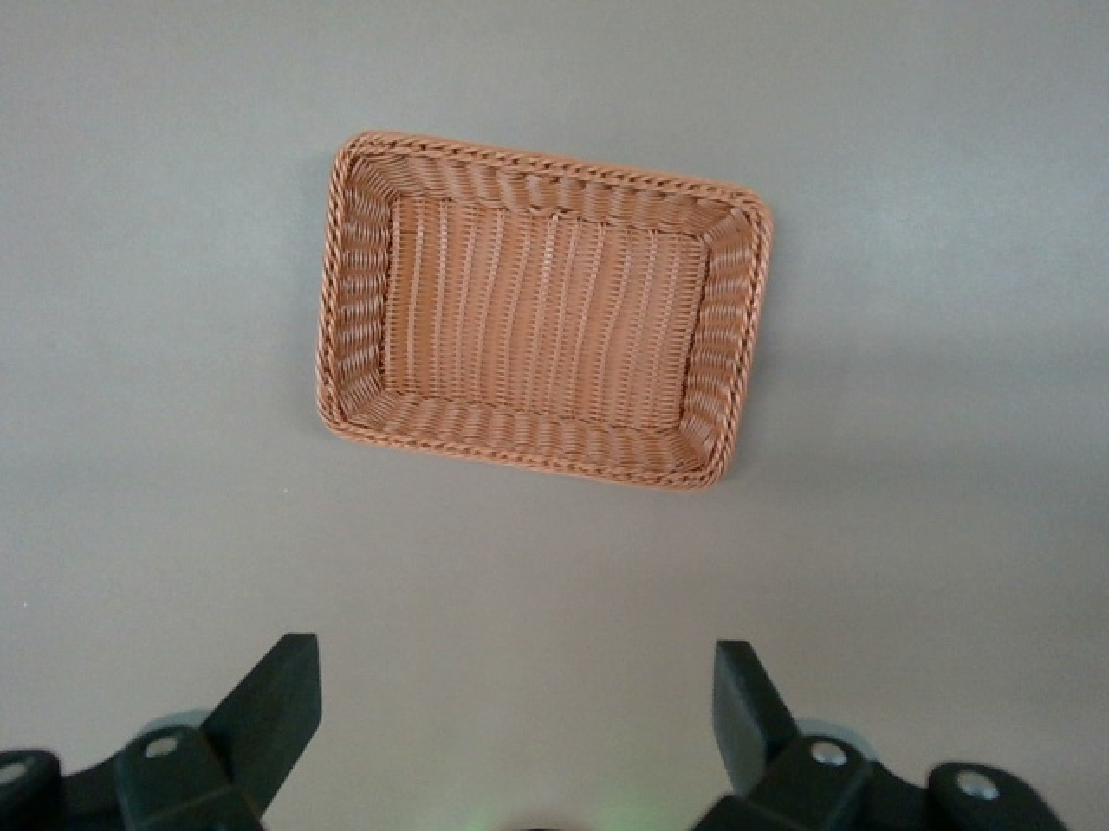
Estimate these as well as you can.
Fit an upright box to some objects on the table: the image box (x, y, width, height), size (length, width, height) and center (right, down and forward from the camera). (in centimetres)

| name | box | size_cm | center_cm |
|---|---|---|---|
| brown wicker basket | [317, 133, 454, 357] | [34.1, 24.3, 6.3] | [-1.3, -8.3, 56.2] |

